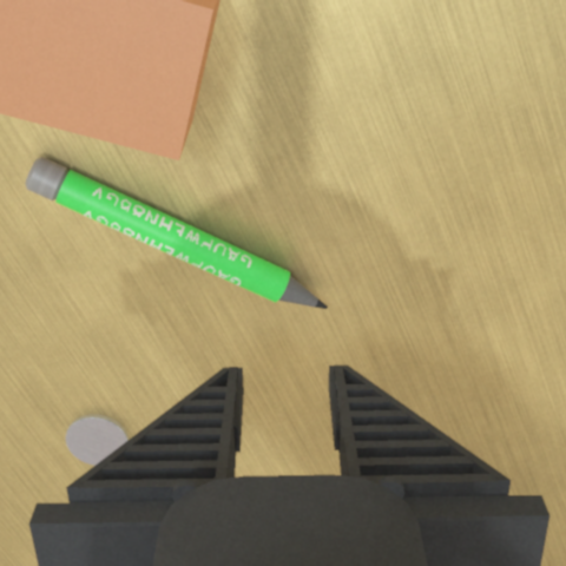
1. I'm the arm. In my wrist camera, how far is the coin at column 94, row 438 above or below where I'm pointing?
5.8 cm down
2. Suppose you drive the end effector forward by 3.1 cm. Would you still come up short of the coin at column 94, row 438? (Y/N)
Y
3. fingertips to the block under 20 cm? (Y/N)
Y
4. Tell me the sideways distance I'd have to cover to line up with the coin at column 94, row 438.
6.0 cm left
